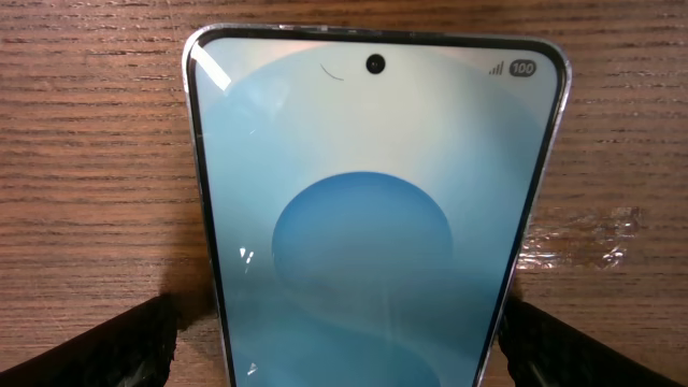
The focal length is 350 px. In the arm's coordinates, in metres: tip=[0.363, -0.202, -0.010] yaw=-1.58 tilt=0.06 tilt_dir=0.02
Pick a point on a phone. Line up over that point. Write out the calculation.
Phone: pixel (373, 132)
Where the gripper would land: (341, 317)
Error right in the picture ≈ 0.007 m
Error up in the picture ≈ 0.052 m
Picture right, in the arm's axes = (cos(yaw), sin(yaw)) = (cos(-1.58), sin(-1.58)) = (-0.009, -1.000)
Picture up, in the arm's axes = (-sin(yaw), cos(yaw)) = (1.000, -0.009)
Move = error right × picture right + error up × picture up = 0.007 × (-0.009, -1.000) + 0.052 × (1.000, -0.009) = (0.052, -0.007) m
Goal = tip + move = (0.363, -0.202) + (0.052, -0.007) = (0.415, -0.209) m
Length of the move = √(0.052² + (-0.007)²) = 0.052 m
Lined up before the move (within 0.02 m)? 0.052 ≥ 0.02, so no
